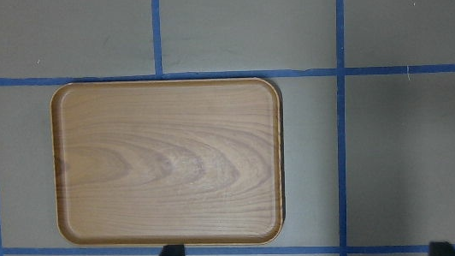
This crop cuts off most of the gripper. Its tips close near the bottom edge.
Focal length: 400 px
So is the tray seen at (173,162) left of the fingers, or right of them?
left

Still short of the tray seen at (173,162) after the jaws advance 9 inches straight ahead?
yep

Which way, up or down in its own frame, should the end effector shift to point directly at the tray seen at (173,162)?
down

